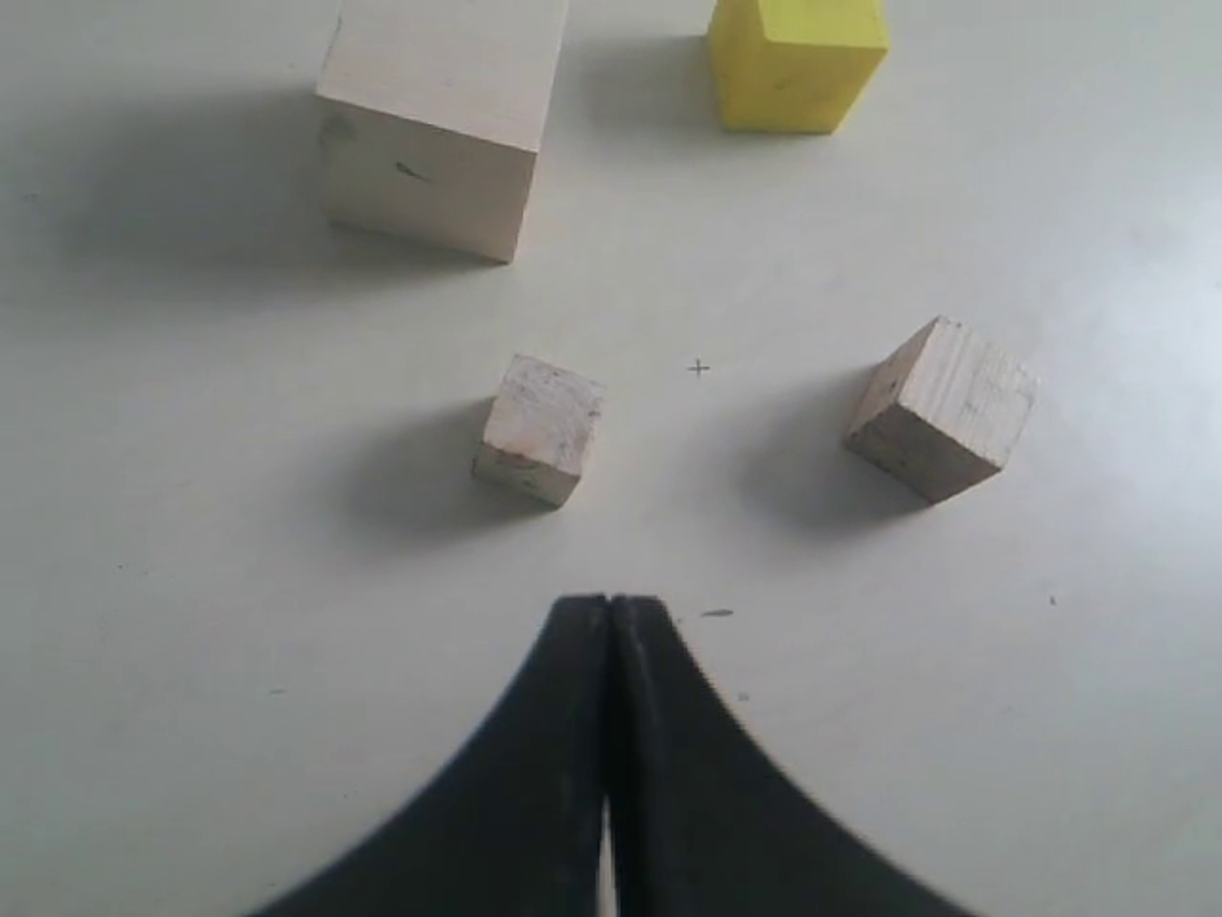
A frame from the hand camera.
**Should the small cube at pixel (944, 411) be moved right or left so that it lands in the horizontal middle of the photo?
(A) right (B) left**
(B) left

**In the image, going from the small cube at pixel (944, 411) to the medium cube at pixel (434, 86), is the direction up or down?
(A) down (B) up**
(B) up

**To reach the medium cube at pixel (434, 86), does the yellow cube at pixel (795, 62) need to go left or right, judging by the image?
(A) right (B) left**
(B) left

**Would you say the small cube at pixel (944, 411) is narrower than 28 mm?
(A) Yes (B) No**
(B) No

**Toward the yellow cube at pixel (795, 62) in the image: is the small cube at pixel (944, 411) moved up or down?
(A) down (B) up**
(B) up

